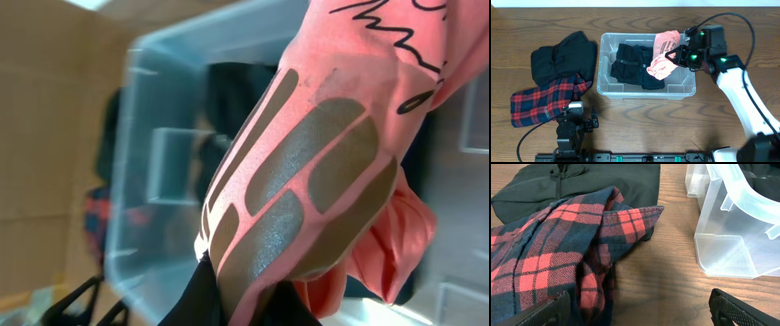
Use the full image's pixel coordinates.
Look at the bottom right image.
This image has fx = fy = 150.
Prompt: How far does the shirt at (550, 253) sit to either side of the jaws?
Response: left 6.9 cm

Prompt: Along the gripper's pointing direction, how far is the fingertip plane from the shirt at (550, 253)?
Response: 3.2 cm

